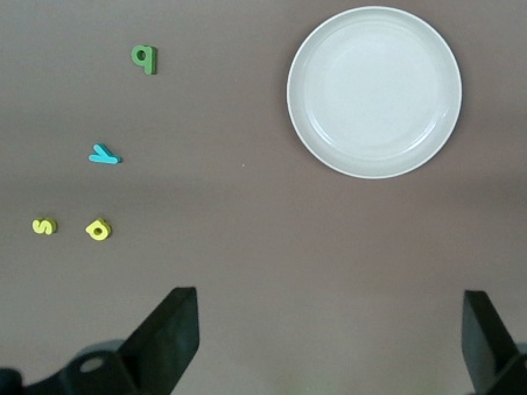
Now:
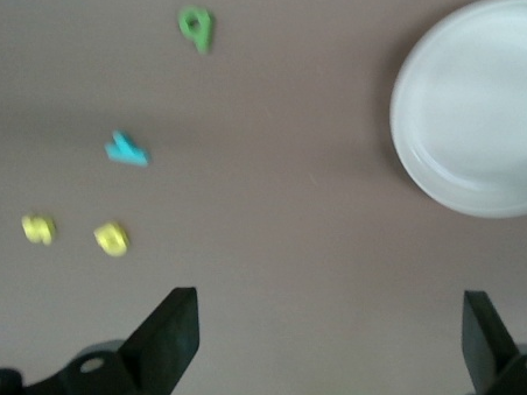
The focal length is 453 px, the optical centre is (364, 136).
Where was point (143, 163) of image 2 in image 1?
[117, 163]
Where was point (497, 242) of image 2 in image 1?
[398, 206]
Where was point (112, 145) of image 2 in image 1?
[92, 150]
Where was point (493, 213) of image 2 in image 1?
[383, 177]
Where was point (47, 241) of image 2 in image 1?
[49, 231]
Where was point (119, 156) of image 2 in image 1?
[98, 159]
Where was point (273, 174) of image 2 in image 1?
[212, 163]
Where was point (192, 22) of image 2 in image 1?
[140, 53]
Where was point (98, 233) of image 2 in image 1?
[88, 223]
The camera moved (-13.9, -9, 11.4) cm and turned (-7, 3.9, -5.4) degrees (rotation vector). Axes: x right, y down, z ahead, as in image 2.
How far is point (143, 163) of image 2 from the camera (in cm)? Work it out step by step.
Match in image 1: (117, 163)
Lens distortion: small
Without the rotation = (117, 163) rotated by (7, -3.9, 5.4) degrees = (76, 82)
Parallax in y = 82 - 163 = -81 px
Pixels from centre = 82 - 136 = -54 px
Depth = (focal length × move down - pixels from centre × move ahead) / parallax = (453 × (-9) - (-54) × 11.4) / (-81) = (-4077 - (-615.6)) / (-81) = -3461.4 / (-81) = 42.7 cm
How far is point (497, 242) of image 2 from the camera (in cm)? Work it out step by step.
Match in image 1: (398, 206)
Lens distortion: small
Without the rotation = (398, 206) rotated by (7, -3.9, 5.4) degrees = (363, 151)
Parallax in x = 363 - 497 = -134 px
Pixels from centre = 363 - 364 = -1 px
Depth = (focal length × move right - pixels from centre × move ahead) / parallax = (453 × (-13.9) - (-1) × 11.4) / (-134) = (-6296.7 - (-11.4)) / (-134) = -6285.3 / (-134) = 46.9 cm
